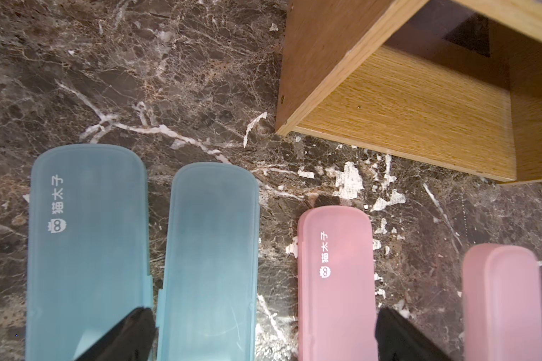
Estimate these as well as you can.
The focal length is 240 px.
> How much more forward travel do the fingers need to be level with the pink case located at 339,348, in millimeters?
About 66 mm.
> would 160 mm of forward travel leave the gripper short of the teal case located at 208,293
no
> The gripper must shift which way to line up with the pink case located at 339,348, left or right?
Hmm, right.
> Should the end effector go left or right so it's aligned with the teal case located at 208,293?
Left, as far as I can tell.
